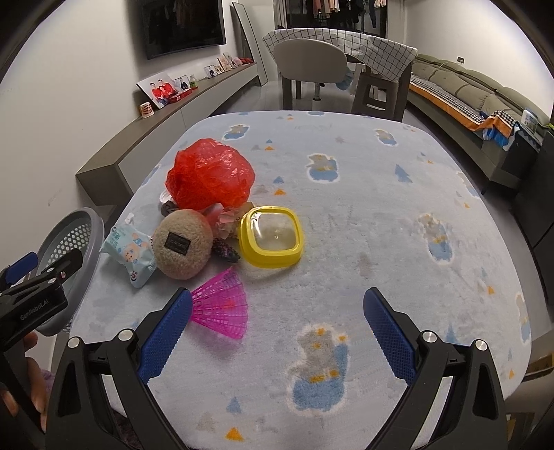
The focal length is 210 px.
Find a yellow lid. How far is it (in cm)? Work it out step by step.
Location: (270, 233)
Opposite edges: (239, 237), (303, 237)
Span in pixels = 303 - 239 = 64 px
True span ≈ 6.8 cm
Depth = focal length · true span / span in pixels = 210 · 6.8 / 64 = 22.3 cm
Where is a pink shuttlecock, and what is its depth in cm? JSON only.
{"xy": [220, 308], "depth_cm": 19.6}
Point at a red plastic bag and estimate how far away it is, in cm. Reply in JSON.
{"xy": [208, 172], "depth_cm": 19.7}
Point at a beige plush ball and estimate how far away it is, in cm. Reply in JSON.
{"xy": [183, 238], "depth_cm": 19.6}
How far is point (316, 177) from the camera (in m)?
0.32
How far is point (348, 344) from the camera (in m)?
0.17
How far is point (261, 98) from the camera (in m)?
2.08
